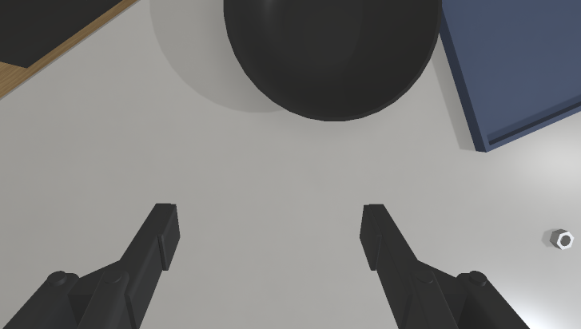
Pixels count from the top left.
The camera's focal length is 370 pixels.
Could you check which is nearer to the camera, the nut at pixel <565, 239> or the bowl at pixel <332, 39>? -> The bowl, it seems.
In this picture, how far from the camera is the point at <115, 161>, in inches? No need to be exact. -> I'd say 12 in.
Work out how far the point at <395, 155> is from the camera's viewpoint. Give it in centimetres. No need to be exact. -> About 33 cm from the camera.
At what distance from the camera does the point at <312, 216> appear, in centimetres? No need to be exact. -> Roughly 32 cm.
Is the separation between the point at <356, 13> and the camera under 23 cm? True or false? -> false
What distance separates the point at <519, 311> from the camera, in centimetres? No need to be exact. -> About 37 cm from the camera.
